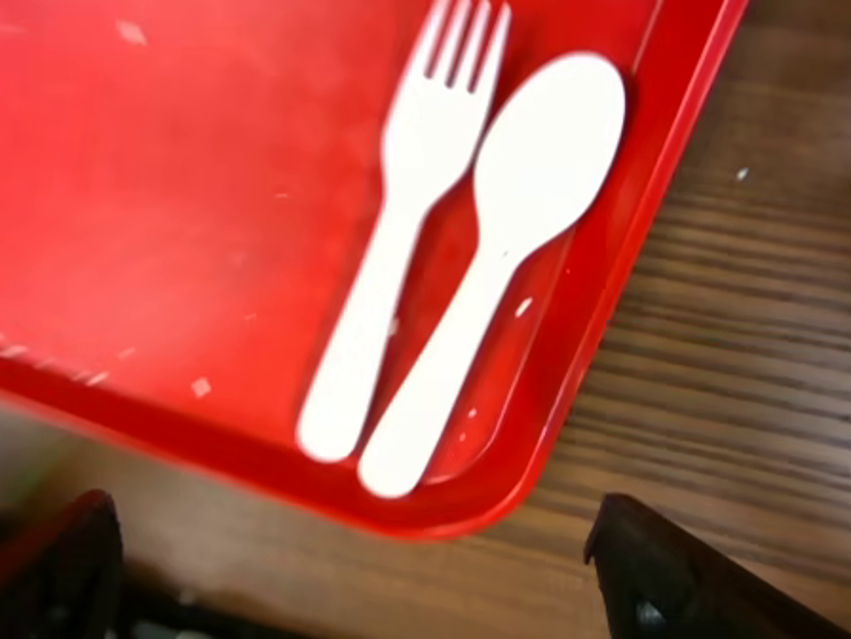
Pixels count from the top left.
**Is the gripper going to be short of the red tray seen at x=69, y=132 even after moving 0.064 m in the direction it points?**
Yes

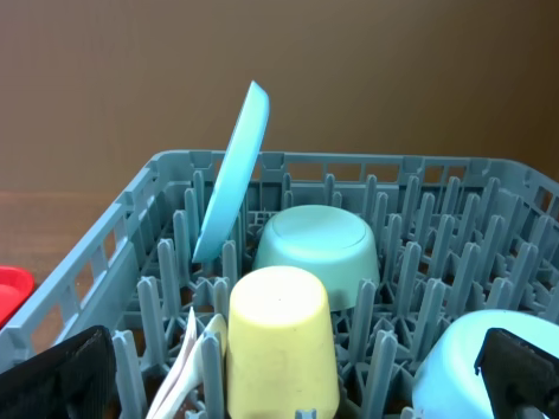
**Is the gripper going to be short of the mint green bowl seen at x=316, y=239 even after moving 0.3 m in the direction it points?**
No

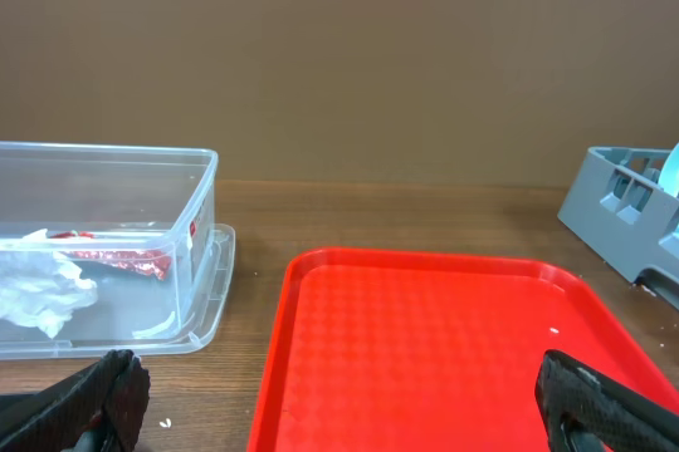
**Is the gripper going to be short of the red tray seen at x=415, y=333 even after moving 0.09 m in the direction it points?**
Yes

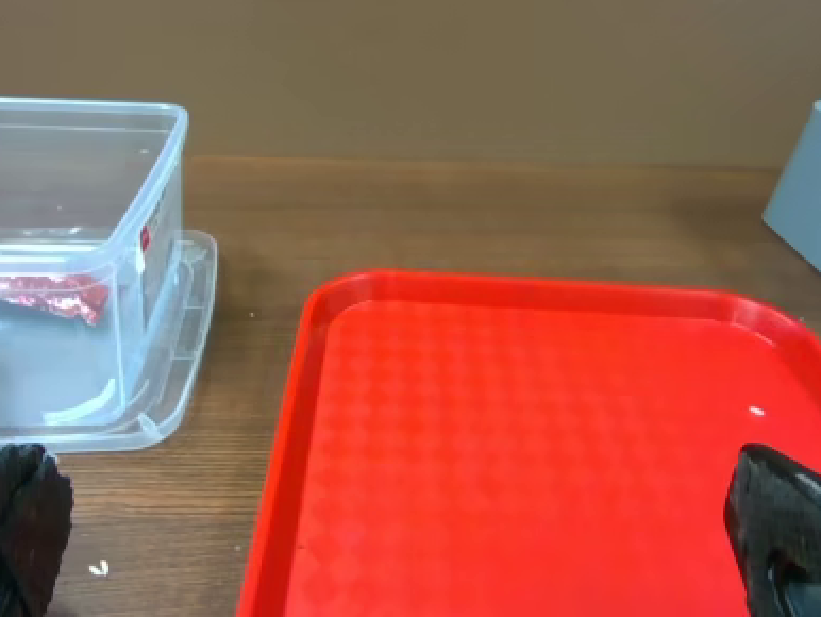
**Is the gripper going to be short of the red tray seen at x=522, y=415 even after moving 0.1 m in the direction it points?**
Yes

